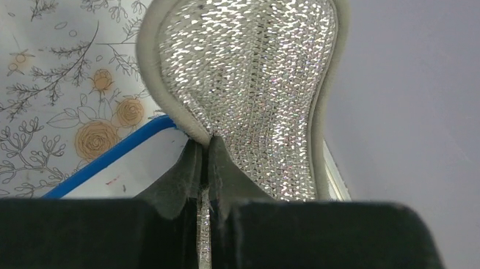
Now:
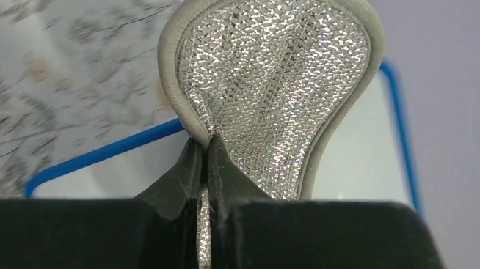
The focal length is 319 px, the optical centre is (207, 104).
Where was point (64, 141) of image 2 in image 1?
out of view
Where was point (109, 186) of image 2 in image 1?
hidden
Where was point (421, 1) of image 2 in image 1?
out of view
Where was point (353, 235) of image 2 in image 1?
on the gripper
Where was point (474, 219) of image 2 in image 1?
[461, 196]
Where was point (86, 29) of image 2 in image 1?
out of view
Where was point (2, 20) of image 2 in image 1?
out of view
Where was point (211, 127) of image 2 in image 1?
moved
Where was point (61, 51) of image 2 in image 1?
out of view
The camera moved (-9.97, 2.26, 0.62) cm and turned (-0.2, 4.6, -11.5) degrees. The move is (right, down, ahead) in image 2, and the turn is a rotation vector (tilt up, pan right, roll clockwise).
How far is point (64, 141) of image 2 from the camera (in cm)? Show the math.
In image 1: out of view, so can't triangulate
Depth: about 21.5 cm
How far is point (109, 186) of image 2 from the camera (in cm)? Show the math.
In image 1: hidden, so can't triangulate
Depth: about 23.7 cm
